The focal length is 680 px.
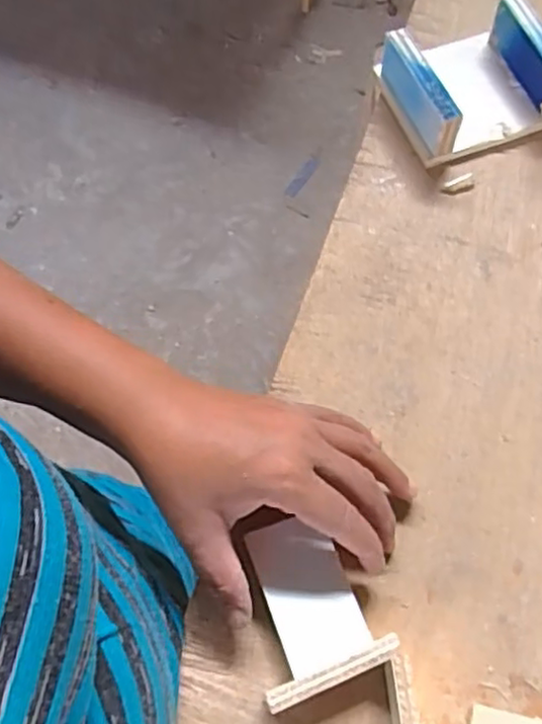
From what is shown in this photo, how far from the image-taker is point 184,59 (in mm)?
1565

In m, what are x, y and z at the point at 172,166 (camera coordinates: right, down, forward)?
(-0.193, -0.400, 1.412)

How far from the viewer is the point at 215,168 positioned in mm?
1424

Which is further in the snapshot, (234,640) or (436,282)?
(436,282)

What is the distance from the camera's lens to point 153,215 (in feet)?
4.525

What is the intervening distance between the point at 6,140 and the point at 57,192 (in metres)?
0.169

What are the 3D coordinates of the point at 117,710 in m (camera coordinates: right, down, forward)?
(-0.061, 0.143, 0.288)

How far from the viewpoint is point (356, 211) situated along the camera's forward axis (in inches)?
18.66

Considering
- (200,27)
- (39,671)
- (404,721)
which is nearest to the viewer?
(39,671)

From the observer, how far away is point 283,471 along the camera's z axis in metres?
0.330

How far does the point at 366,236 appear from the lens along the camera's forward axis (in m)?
0.466

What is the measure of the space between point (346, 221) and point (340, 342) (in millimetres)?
93

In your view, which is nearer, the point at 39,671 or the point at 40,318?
the point at 39,671

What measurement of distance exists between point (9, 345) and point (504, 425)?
0.283 meters

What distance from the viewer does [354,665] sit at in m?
0.337

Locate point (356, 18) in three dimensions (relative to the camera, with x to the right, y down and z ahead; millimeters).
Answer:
(205, -792, 1553)

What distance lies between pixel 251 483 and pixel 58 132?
4.219 ft

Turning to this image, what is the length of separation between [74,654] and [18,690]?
2.4cm

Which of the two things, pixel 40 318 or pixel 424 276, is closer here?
pixel 40 318

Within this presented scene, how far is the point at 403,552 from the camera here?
1.255 ft

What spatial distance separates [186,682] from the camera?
363mm

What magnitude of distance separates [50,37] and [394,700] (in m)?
1.671

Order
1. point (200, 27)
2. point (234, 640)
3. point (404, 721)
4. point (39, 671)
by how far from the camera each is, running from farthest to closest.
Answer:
point (200, 27) → point (234, 640) → point (404, 721) → point (39, 671)
